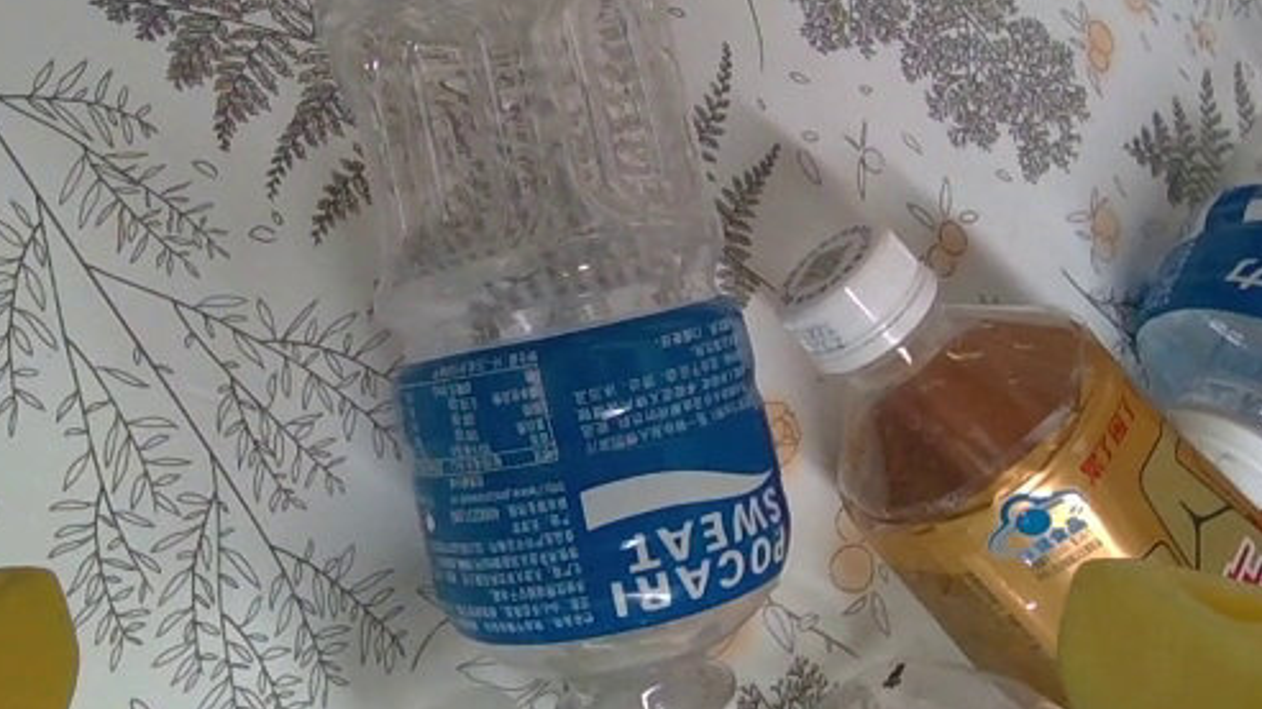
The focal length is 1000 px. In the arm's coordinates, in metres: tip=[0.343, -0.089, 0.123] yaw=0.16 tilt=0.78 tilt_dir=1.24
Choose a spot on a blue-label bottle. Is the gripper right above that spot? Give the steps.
Blue-label bottle: at (551, 326)
Spot straight below the gripper: (322, 544)
Error right in the picture ~ 0.022 m
Error up in the picture ~ 0.035 m
Picture right, in the arm's axes = (cos(yaw), sin(yaw)) = (cos(0.16), sin(0.16)) = (0.987, 0.159)
Picture up, in the arm's axes = (-sin(yaw), cos(yaw)) = (-0.159, 0.987)
Move = error right * picture right + error up * picture up = 0.022 * (0.987, 0.159) + 0.035 * (-0.159, 0.987) = (0.016, 0.038) m
Target = tip + move = (0.343, -0.089) + (0.016, 0.038) = (0.359, -0.051) m
Length of the move = sqrt(0.016**2 + 0.038**2) = 0.041 m
Lined up (within 0.02 m)? 0.041 >= 0.02, so no
